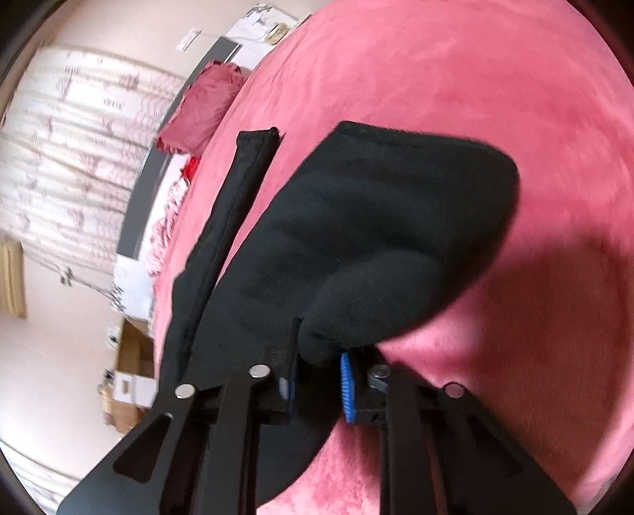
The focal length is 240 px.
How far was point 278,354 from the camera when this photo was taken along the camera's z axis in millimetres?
87

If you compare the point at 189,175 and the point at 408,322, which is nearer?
the point at 408,322

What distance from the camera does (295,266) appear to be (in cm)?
13.8

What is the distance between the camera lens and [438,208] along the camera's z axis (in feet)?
0.283

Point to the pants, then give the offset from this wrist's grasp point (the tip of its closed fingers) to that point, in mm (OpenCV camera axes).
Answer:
(377, 238), offset (26, -48, -24)

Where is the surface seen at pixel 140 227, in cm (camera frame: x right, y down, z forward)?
(-128.3, -25.8, 141.9)

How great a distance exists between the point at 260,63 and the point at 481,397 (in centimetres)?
178.1

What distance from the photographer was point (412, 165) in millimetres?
102

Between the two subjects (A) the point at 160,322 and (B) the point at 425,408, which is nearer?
(B) the point at 425,408

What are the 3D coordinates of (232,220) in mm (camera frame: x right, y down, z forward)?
(-86, -44, 236)

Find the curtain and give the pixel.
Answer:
[79, 158]

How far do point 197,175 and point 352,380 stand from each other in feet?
3.868

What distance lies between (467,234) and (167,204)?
67.29 inches

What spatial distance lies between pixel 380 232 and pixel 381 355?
0.053m

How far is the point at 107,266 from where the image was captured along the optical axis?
1.407 metres

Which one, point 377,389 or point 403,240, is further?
point 403,240

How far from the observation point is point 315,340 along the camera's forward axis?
9.7cm

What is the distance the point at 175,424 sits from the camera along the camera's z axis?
4.8 centimetres

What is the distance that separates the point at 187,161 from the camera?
1325 mm
